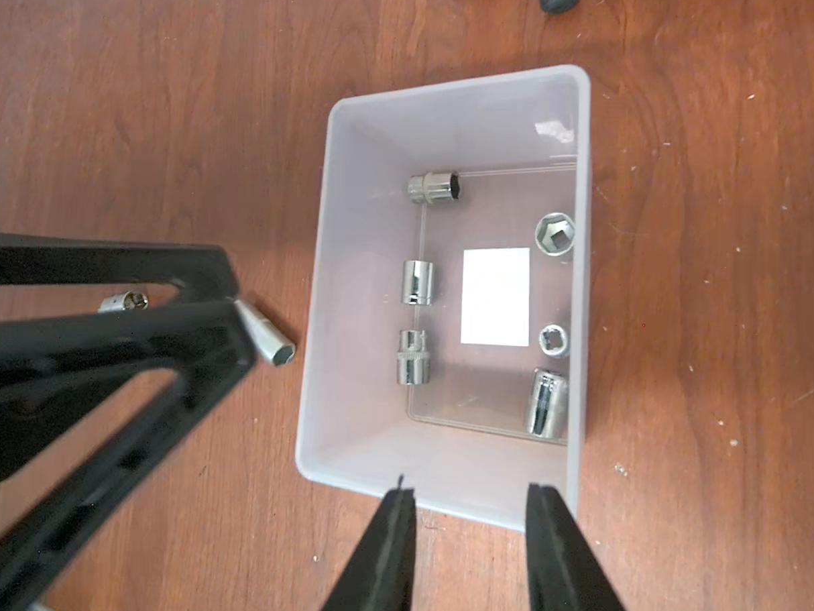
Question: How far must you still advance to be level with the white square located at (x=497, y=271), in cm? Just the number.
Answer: 14.0

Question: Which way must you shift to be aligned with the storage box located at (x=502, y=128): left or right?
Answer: right

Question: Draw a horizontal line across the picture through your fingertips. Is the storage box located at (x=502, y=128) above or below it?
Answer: Above.

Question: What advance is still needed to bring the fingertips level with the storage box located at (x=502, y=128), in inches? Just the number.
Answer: 5.5

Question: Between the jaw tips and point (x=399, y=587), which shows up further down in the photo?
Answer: Point (x=399, y=587).

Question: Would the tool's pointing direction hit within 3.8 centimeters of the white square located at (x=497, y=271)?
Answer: Yes.

